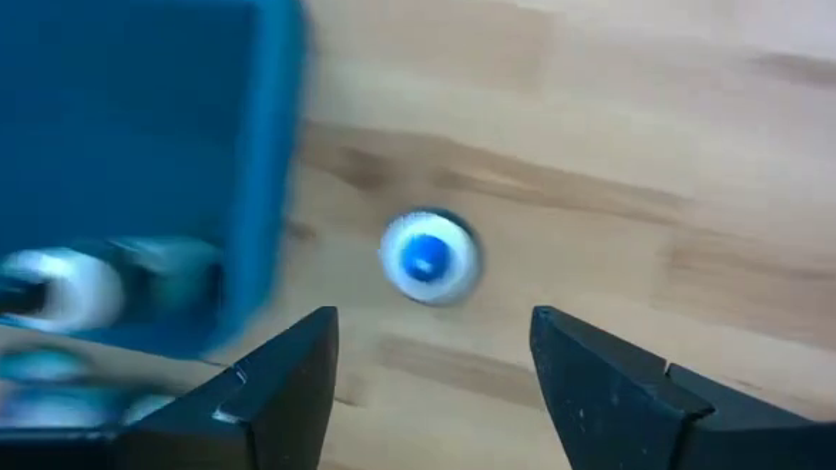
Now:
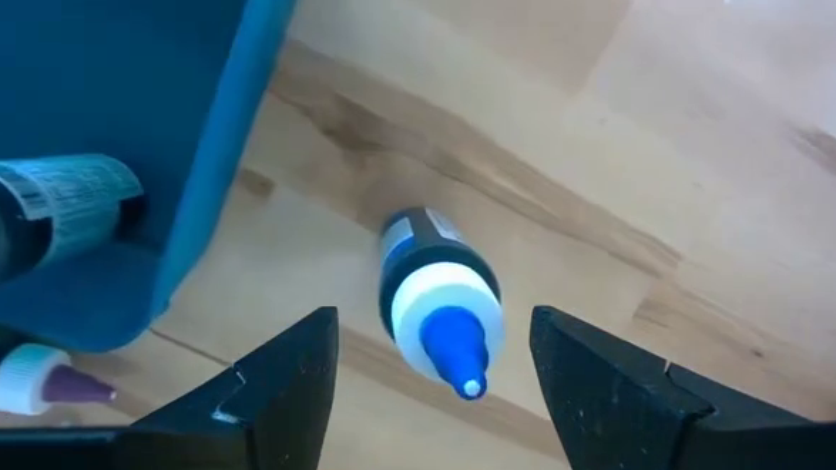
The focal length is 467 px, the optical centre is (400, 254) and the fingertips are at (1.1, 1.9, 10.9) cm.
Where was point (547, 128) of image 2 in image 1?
[523, 127]
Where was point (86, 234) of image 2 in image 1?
[180, 290]
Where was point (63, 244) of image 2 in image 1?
[164, 296]
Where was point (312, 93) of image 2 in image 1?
[328, 154]
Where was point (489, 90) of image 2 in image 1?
[465, 112]
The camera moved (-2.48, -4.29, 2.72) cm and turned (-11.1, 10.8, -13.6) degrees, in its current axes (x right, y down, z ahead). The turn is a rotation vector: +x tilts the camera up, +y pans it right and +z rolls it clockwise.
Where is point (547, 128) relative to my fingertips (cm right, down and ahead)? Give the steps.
In image 1: (523, 127)
Lens distortion: small
Without the rotation = (523, 127) rotated by (11.1, -10.8, 13.6) degrees = (476, 55)
Disparity in y = 55 - 128 = -73 px
Pixels from centre = 55 - 254 = -199 px
Depth = (focal length * move down - pixels from centre * move ahead) / disparity = (467 * (-4.29) - (-199) * 2.72) / (-73) = (-2003.43 - (-541.28)) / (-73) = -1462.15 / (-73) = 20.0 cm
Right of the camera = (x - centre x) * depth / focal length = (547 - 400) * 20.0 / 467 = 6.3 cm
Down from the camera = (y - centre y) * depth / focal length = (128 - 254) * 20.0 / 467 = -5.4 cm
Offset = (right, down, depth) - fingertips = (6.3, -5.4, 20.0) - (1.1, 1.9, 10.9) = (5.2, -7.3, 9.1) cm
Would closing now pinch that exact spot? no
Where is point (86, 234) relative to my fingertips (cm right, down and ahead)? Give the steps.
In image 1: (180, 290)
Lens distortion: small
Without the rotation = (180, 290) rotated by (11.1, -10.8, 13.6) degrees = (65, 127)
Disparity in y = 127 - 234 = -107 px
Pixels from centre = 127 - 254 = -127 px
Depth = (focal length * move down - pixels from centre * move ahead) / disparity = (467 * (-4.29) - (-127) * 2.72) / (-107) = (-2003.43 - (-345.44)) / (-107) = -1657.99 / (-107) = 15.5 cm
Right of the camera ~ -10.6 cm
Down from the camera ~ -0.7 cm
Offset = (right, down, depth) - fingertips = (-10.6, -0.7, 15.5) - (1.1, 1.9, 10.9) = (-11.7, -2.6, 4.6) cm
Would closing now pinch that exact spot? no
